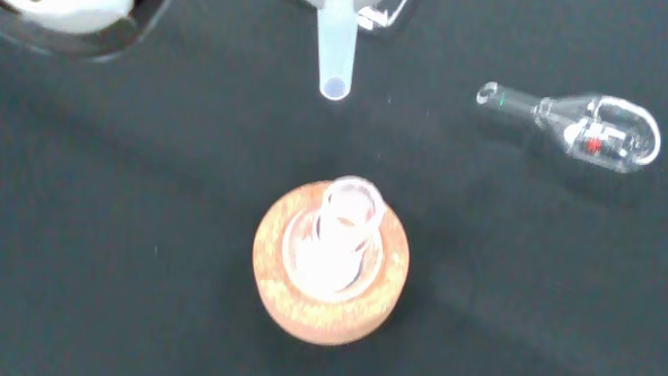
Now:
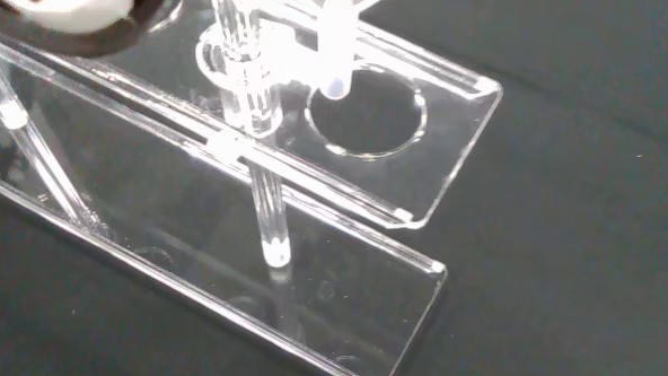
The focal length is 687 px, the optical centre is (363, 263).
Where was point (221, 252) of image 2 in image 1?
out of view
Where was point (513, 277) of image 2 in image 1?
out of view
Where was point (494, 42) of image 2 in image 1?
out of view
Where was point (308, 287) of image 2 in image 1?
out of view
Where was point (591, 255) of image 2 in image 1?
out of view
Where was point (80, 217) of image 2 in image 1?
out of view
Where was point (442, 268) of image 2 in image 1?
out of view
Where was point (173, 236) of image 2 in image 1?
out of view
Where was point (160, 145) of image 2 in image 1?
out of view
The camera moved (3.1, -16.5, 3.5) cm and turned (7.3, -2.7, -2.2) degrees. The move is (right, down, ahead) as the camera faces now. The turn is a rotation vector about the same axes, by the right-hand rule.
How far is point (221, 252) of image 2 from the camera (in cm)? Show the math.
Match in image 1: out of view, so can't triangulate
Depth ≈ 44.0 cm
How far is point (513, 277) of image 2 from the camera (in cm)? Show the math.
Match in image 1: out of view, so can't triangulate
Depth ≈ 44.2 cm
